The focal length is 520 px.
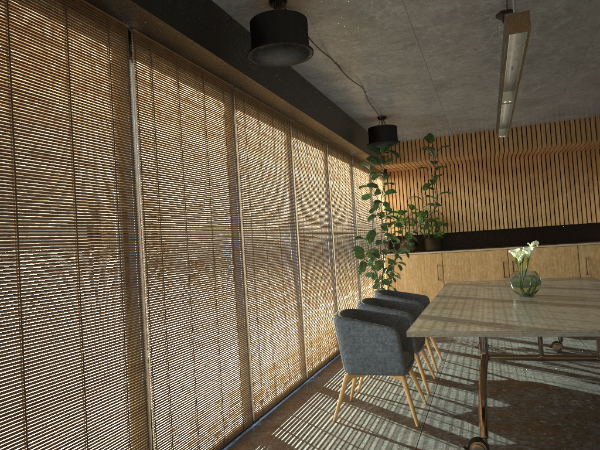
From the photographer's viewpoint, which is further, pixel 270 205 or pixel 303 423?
pixel 270 205

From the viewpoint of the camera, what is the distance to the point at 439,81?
6454 mm

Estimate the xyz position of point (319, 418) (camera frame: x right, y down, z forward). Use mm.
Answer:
(179, 1761, 4739)

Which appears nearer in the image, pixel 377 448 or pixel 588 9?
pixel 377 448

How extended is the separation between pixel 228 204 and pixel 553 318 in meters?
2.72

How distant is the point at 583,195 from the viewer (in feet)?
33.4

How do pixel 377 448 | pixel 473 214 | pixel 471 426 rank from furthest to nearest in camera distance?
pixel 473 214, pixel 471 426, pixel 377 448

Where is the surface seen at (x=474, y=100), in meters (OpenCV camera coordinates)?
(2.51, -1.79, 7.48)

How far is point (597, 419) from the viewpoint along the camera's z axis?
14.0ft

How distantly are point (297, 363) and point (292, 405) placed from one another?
2.19 feet

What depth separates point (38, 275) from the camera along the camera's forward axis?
2556 millimetres

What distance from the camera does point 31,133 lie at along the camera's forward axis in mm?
2577

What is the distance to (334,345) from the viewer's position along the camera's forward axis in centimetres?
710

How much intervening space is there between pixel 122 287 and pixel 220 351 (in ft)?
4.26

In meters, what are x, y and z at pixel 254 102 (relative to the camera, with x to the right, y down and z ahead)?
(-0.46, -1.22, 5.17)

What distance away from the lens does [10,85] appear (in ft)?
8.13

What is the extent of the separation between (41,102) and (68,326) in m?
1.17

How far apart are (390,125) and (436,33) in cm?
305

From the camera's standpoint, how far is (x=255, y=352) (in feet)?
15.7

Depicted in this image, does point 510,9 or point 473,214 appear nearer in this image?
point 510,9

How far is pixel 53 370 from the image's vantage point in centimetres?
259

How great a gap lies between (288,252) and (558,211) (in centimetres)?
720

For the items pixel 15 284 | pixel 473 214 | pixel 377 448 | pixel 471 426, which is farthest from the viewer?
pixel 473 214
